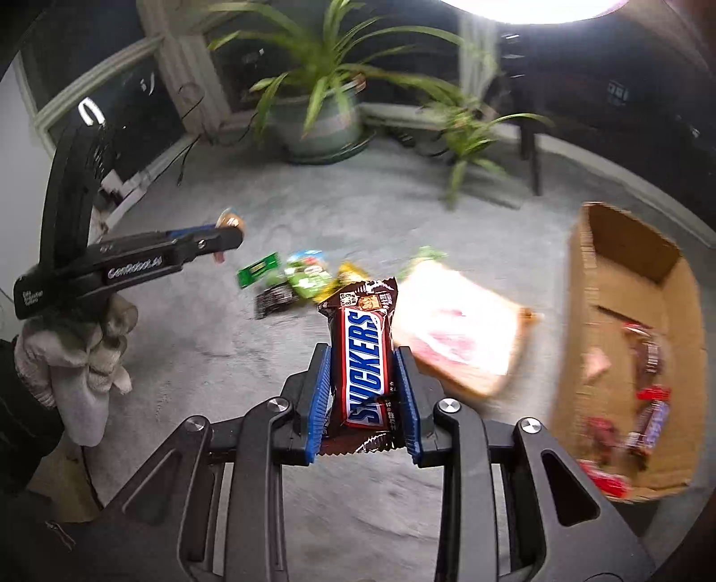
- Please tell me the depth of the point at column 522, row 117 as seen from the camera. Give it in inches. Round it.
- I'd estimate 9 in.
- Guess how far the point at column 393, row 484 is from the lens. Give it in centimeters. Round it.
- About 16 cm.
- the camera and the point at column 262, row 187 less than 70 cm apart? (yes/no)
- yes
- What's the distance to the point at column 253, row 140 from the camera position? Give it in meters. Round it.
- Around 0.51 m.
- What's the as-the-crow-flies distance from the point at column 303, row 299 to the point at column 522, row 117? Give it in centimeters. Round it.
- Somewhere around 32 cm.
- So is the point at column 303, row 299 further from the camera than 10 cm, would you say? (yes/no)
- yes
